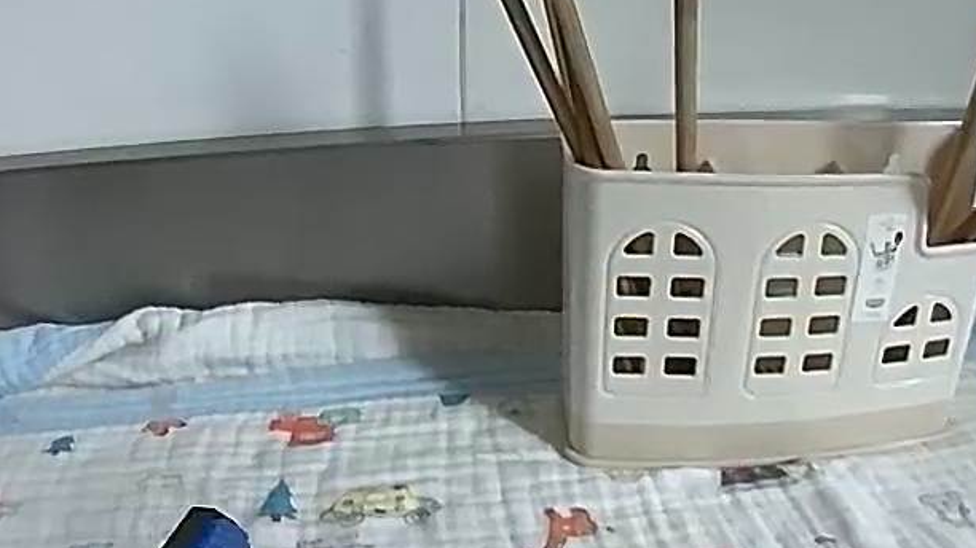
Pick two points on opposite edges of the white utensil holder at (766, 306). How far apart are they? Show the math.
Actual size ~ 15.5 cm
Edges: (777, 123), (780, 459)
Size in the image = sqrt((780 - 777)**2 + (459 - 123)**2) = 336 px
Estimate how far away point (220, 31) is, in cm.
46.8
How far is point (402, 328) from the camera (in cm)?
50.5
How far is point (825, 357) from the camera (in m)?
0.43
